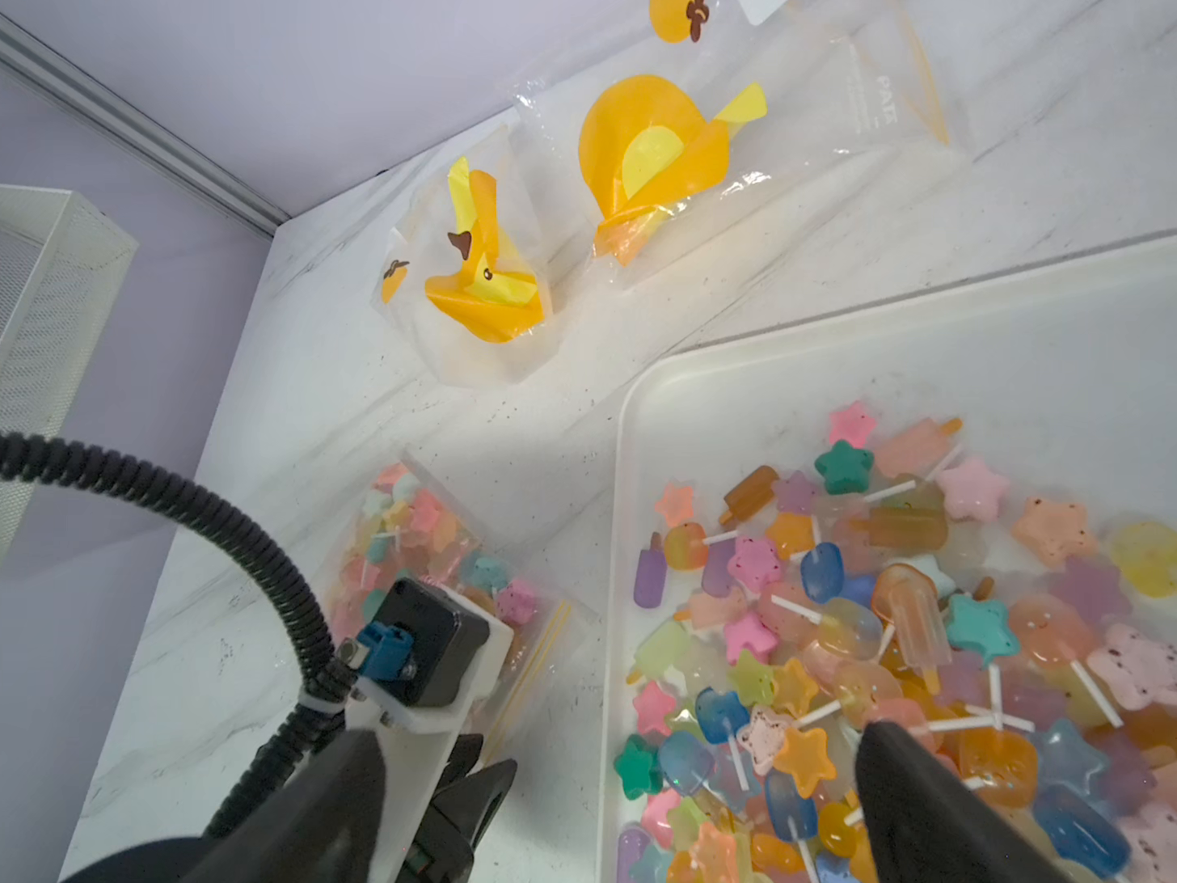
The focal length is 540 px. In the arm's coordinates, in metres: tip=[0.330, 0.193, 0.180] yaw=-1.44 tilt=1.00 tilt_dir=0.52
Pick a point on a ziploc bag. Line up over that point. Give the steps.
Ziploc bag: at (684, 115)
Spot straight below the gripper: (802, 734)
Gap right in the image ~ -0.020 m
Gap up in the image ~ 0.296 m
Image right, in the arm's axes = (cos(yaw), sin(yaw)) = (cos(-1.44), sin(-1.44)) = (0.130, -0.991)
Image up, in the arm's axes = (-sin(yaw), cos(yaw)) = (0.991, 0.130)
Move = gap right * image right + gap up * image up = -0.020 * (0.130, -0.991) + 0.296 * (0.991, 0.130) = (0.291, 0.058) m
Target = tip + move = (0.330, 0.193) + (0.291, 0.058) = (0.621, 0.251) m
Length of the move = sqrt(0.291**2 + 0.058**2) = 0.297 m
Lined up before moving (within 0.02 m)? 0.297 >= 0.02, so no
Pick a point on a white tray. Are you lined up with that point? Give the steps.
White tray: at (1126, 370)
Spot straight below the gripper: (802, 734)
Gap right in the image ~ 0.130 m
Gap up in the image ~ 0.117 m
Image right, in the arm's axes = (cos(yaw), sin(yaw)) = (cos(-1.44), sin(-1.44)) = (0.130, -0.991)
Image up, in the arm's axes = (-sin(yaw), cos(yaw)) = (0.991, 0.130)
Move = gap right * image right + gap up * image up = 0.130 * (0.130, -0.991) + 0.117 * (0.991, 0.130) = (0.133, -0.114) m
Target = tip + move = (0.330, 0.193) + (0.133, -0.114) = (0.463, 0.079) m
Length of the move = sqrt(0.133**2 + (-0.114)**2) = 0.175 m
Lined up (within 0.02 m)? 0.175 >= 0.02, so no
